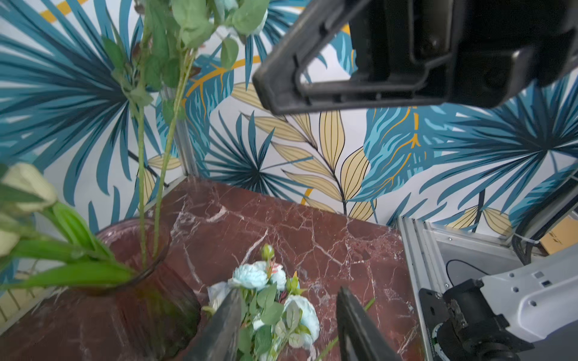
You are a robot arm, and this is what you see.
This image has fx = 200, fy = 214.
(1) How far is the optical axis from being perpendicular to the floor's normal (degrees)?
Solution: About 36 degrees.
